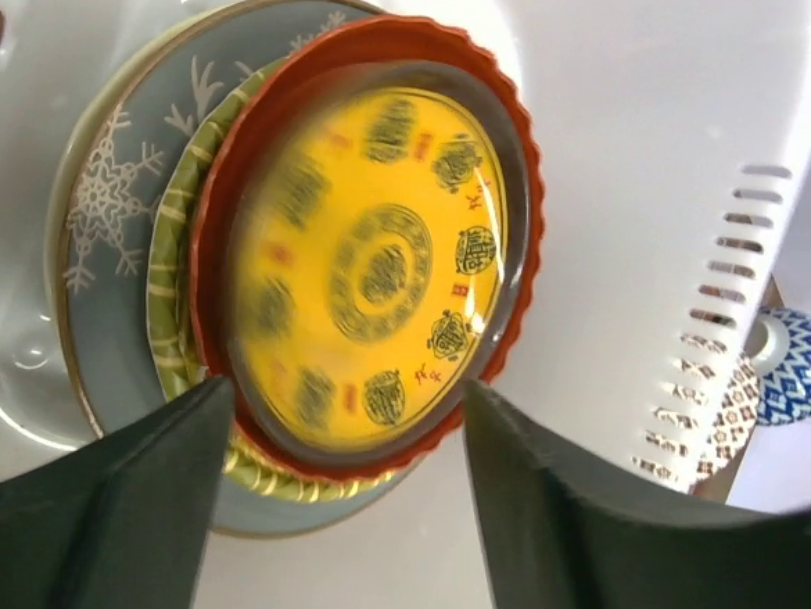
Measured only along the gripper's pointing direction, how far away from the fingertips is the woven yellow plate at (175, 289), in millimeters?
The fingertips would come level with the woven yellow plate at (175, 289) after a forward move of 27 millimeters.
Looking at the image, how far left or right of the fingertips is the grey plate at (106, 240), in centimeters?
The sideways correction needed to align the end effector with the grey plate at (106, 240) is 7.1 centimeters left.
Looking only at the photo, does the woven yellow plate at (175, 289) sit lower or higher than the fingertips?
The woven yellow plate at (175, 289) is higher in the photo.
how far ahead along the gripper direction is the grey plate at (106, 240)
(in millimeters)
The gripper's remaining advance to be level with the grey plate at (106, 240) is 38 millimeters.
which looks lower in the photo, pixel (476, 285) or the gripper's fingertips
In the photo, the gripper's fingertips appear lower than pixel (476, 285).
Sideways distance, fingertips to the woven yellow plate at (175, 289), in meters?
In the left-right direction, the woven yellow plate at (175, 289) is displaced from the claw by 0.050 meters left.
